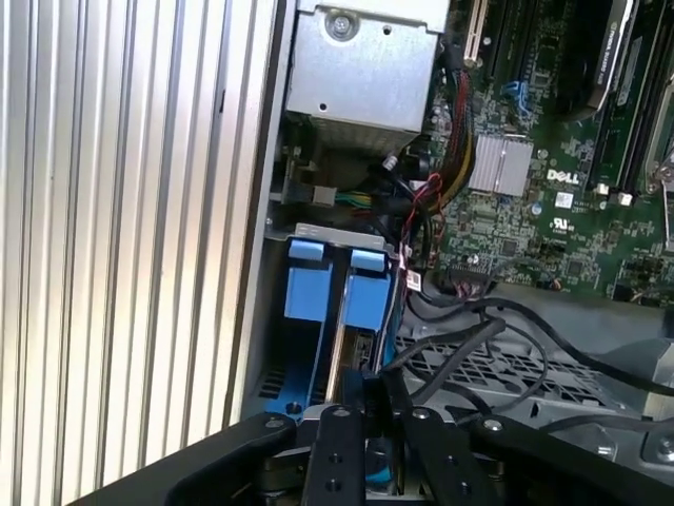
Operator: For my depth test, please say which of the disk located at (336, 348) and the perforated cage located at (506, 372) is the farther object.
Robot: the perforated cage
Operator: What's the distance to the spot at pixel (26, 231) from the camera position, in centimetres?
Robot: around 35.3 cm
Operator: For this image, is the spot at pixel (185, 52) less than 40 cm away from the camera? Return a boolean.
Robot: true
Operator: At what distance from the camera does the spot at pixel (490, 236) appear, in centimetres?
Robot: around 34.2 cm
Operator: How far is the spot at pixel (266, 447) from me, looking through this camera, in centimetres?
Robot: around 9.2 cm
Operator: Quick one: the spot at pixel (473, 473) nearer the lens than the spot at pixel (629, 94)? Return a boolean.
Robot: true
